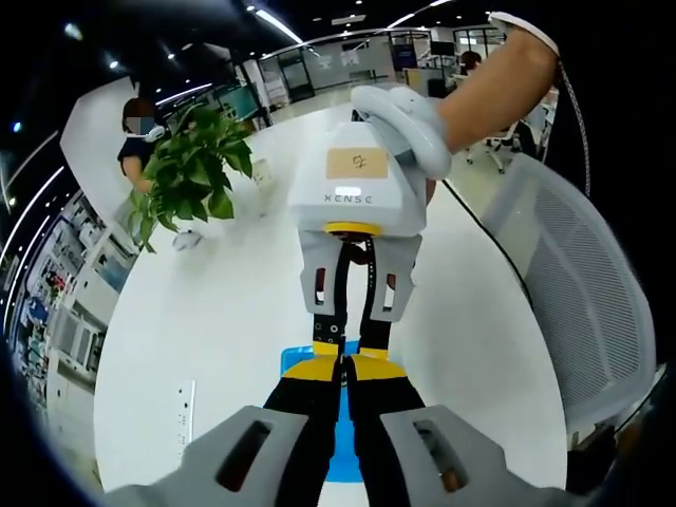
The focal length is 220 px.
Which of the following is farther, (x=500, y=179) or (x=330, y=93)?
(x=330, y=93)

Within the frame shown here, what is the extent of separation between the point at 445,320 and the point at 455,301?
0.115 ft

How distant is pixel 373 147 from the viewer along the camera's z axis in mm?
87

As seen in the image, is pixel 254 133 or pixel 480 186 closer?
pixel 254 133

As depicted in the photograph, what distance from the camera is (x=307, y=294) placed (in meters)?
0.161

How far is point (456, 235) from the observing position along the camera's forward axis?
369 millimetres

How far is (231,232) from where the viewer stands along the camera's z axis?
54.7 cm

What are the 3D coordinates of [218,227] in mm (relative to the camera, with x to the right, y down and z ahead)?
(-371, -80, 588)

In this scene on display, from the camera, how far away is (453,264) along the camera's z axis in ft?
1.092

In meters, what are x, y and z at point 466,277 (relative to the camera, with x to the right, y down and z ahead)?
(0.194, 0.036, 0.312)

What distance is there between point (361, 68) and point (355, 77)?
0.317 meters

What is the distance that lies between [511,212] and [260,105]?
5.701 feet

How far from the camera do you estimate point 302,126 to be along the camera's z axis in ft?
3.685

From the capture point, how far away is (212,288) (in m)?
0.426

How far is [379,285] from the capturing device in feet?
0.492

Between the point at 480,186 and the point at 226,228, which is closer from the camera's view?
the point at 226,228

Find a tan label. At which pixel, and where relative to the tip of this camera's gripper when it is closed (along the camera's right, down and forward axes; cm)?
[357,163], offset (0.3, -9.6, -2.9)

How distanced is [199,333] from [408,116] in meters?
0.469
